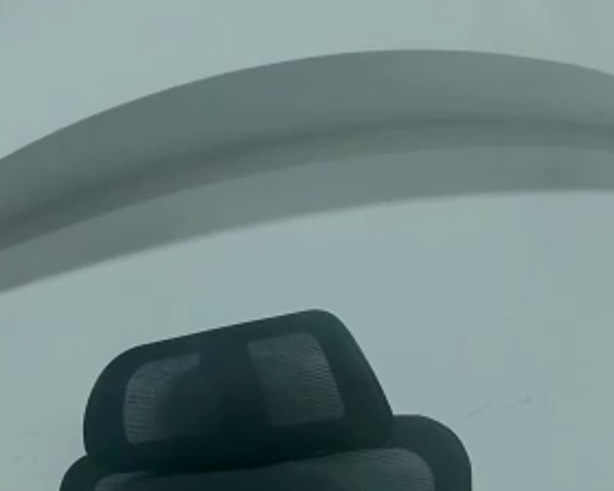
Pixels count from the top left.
farther item, the spot at <297, 391> vs the spot at <492, 259> = spot at <492, 259>
farther from viewpoint the spot at <40, 97> vs the spot at <297, 393> = spot at <40, 97>
range to the spot at <463, 487> (cm) = 30
